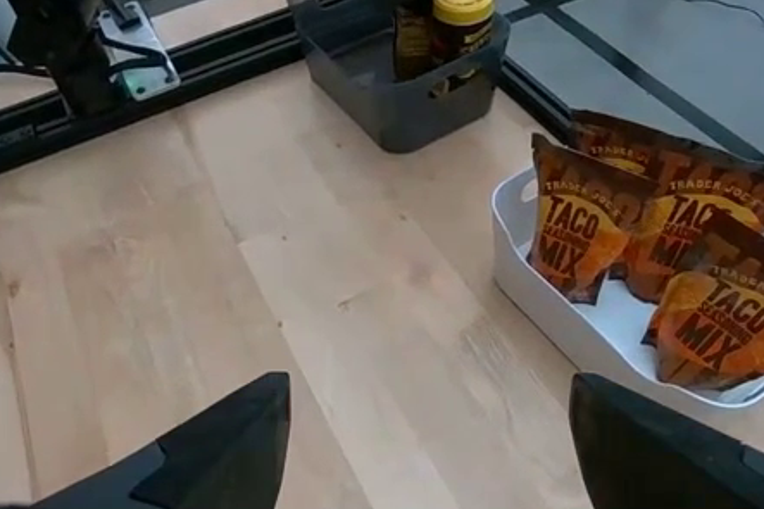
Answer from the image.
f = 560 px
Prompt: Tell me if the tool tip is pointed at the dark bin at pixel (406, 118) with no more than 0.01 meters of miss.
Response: No

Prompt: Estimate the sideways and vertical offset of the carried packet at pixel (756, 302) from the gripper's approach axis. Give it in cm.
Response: It's 19.4 centimeters to the right and 5.3 centimeters down.

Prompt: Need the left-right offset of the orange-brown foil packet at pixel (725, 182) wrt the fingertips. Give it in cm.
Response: Close to 19.2 centimeters to the right.

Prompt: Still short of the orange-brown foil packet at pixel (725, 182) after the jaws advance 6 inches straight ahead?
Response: Yes

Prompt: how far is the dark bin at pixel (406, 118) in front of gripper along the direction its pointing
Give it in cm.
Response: Approx. 40.5 centimeters.

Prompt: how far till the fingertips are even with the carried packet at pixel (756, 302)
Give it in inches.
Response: It's 7.2 inches.

